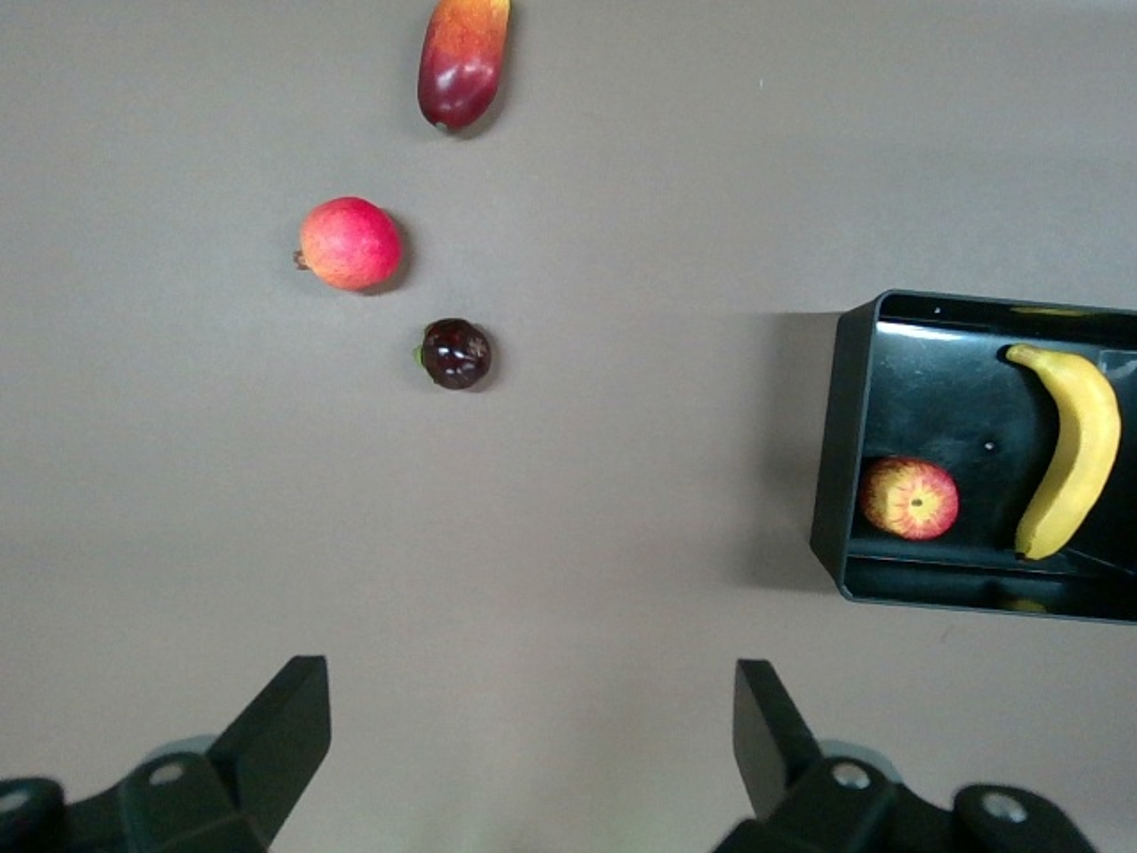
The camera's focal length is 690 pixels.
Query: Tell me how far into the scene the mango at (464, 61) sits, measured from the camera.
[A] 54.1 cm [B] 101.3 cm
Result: A
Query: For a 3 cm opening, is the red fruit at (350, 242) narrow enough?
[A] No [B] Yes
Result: A
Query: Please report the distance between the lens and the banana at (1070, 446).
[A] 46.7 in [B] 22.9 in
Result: B
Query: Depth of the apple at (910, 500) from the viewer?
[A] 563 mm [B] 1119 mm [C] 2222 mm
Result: A
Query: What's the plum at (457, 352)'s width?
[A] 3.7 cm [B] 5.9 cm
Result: B
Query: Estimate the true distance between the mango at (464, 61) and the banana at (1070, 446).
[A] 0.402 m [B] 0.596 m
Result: B
